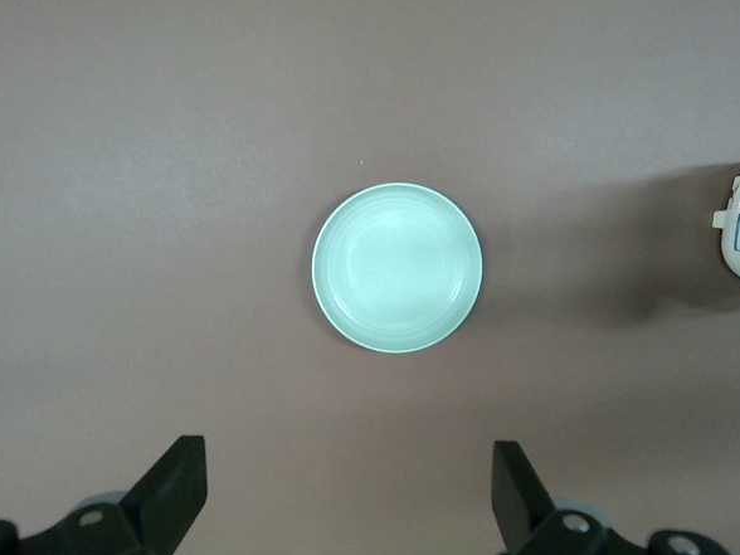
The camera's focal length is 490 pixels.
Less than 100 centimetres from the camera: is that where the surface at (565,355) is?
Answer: yes
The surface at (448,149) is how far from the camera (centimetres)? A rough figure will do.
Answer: approximately 53 centimetres
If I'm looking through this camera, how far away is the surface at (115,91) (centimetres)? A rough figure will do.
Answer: approximately 52 centimetres
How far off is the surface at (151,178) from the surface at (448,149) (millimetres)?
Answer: approximately 322 millimetres
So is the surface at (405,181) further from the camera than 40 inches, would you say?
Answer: no
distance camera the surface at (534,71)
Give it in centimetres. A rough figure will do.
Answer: approximately 51 centimetres
